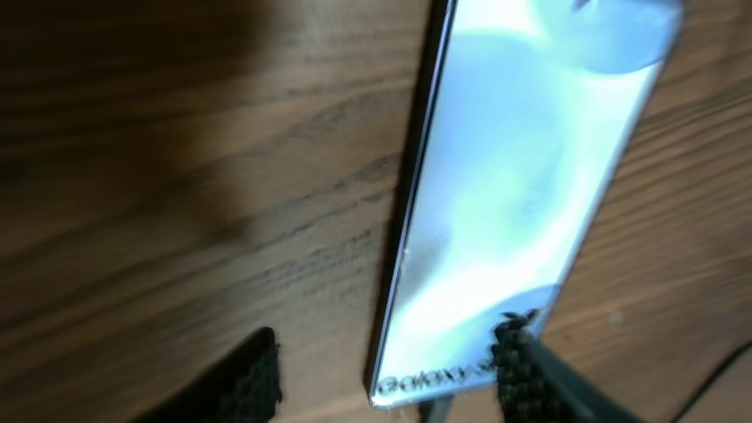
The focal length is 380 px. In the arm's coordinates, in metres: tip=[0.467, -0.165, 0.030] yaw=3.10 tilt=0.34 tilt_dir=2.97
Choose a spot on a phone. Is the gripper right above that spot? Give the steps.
Phone: at (542, 66)
Going straight down, the gripper lands at: (338, 267)
Gap right in the picture ≈ 0.057 m
Gap up in the picture ≈ 0.061 m
Picture right, in the arm's axes = (cos(yaw), sin(yaw)) = (cos(3.10), sin(3.10)) = (-0.999, 0.042)
Picture up, in the arm's axes = (-sin(yaw), cos(yaw)) = (-0.042, -0.999)
Move = gap right × picture right + gap up × picture up = 0.057 × (-0.999, 0.042) + 0.061 × (-0.042, -0.999) = (-0.060, -0.059) m
Target = tip + move = (0.467, -0.165) + (-0.060, -0.059) = (0.407, -0.224) m
Length of the move = √((-0.060)² + (-0.059)²) = 0.084 m
Lined up (within 0.02 m)? 0.084 ≥ 0.02, so no
